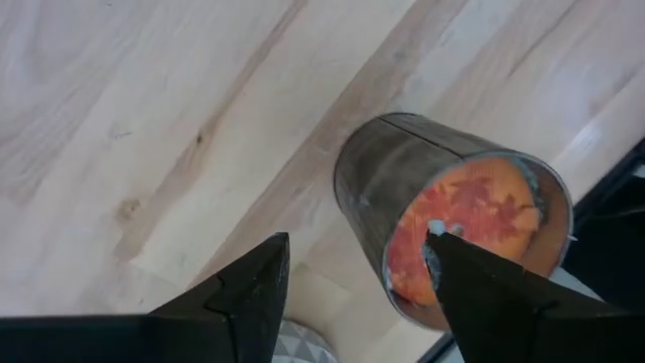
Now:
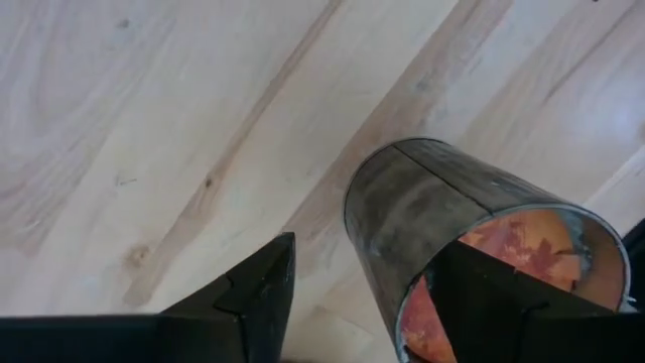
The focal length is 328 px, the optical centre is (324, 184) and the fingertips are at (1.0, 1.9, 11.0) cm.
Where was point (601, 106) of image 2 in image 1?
[557, 83]
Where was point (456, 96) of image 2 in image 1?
[430, 67]
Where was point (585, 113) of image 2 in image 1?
[542, 89]
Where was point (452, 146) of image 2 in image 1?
[429, 117]
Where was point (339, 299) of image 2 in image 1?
[320, 257]
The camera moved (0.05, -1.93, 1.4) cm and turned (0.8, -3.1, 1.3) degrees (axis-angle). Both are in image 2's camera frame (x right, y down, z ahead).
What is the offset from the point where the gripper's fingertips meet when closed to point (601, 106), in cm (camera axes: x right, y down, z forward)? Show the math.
Match in image 1: (557, 83)
Lens distortion: small
Corrected for the turn = (557, 83) rotated by (-0.8, 3.1, -1.3) degrees = (581, 78)
Parallax in y = 78 − 106 = -28 px
Pixels from centre = 78 − 184 = -106 px
Depth = (focal length × move down − pixels from centre × move ahead) ÷ parallax = (328 × (-1.93) − (-106) × 1.4) ÷ (-28) = (-633.04 − (-148.4)) ÷ (-28) = -484.64 ÷ (-28) = 17.3 cm
Right of the camera ≈ 14.8 cm
Down from the camera ≈ -4.2 cm
Offset = (right, down, depth) − fingertips = (14.8, -4.2, 17.3) − (1.0, 1.9, 11.0) = (13.8, -6.1, 6.3) cm
If I closed now, would that point be between the fingertips? no
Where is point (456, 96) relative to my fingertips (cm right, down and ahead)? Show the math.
Match in image 1: (430, 67)
Lens distortion: small
Corrected for the turn = (430, 67) rotated by (-0.8, 3.1, -1.3) degrees = (447, 67)
Parallax in y = 67 − 96 = -29 px
Pixels from centre = 67 − 184 = -117 px
Depth = (focal length × move down − pixels from centre × move ahead) ÷ parallax = (328 × (-1.93) − (-117) × 1.4) ÷ (-29) = (-633.04 − (-163.8)) ÷ (-29) = -469.24 ÷ (-29) = 16.2 cm
Right of the camera = (x − centre x) × depth ÷ focal length = (456 − 324) × 16.2 ÷ 328 = 6.5 cm
Down from the camera = (y − centre y) × depth ÷ focal length = (96 − 184) × 16.2 ÷ 328 = -4.3 cm
Offset = (right, down, depth) − fingertips = (6.5, -4.3, 16.2) − (1.0, 1.9, 11.0) = (5.5, -6.2, 5.2) cm
If I closed now, would that point be between the fingertips? no
